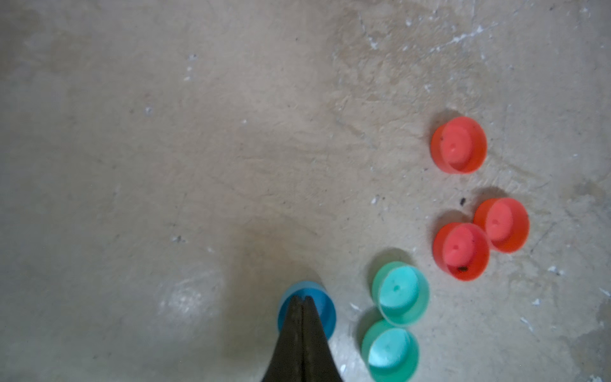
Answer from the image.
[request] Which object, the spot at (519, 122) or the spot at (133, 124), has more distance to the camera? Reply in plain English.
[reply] My answer is the spot at (519, 122).
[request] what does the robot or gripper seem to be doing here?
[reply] picking up or placing small cups
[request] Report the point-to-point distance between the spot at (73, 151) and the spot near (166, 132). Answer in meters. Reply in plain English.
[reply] 0.036 metres or so.
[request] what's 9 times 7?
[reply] 63
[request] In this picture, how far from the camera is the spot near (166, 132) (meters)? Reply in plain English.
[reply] 0.092 metres.
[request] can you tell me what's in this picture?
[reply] it's a top-down view of a few small, round, colorful plastic cups or caps on a worn grey surface, with dark gripper fingers at the bottom edge.
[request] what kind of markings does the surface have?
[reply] pale specks, scuffs and scratches
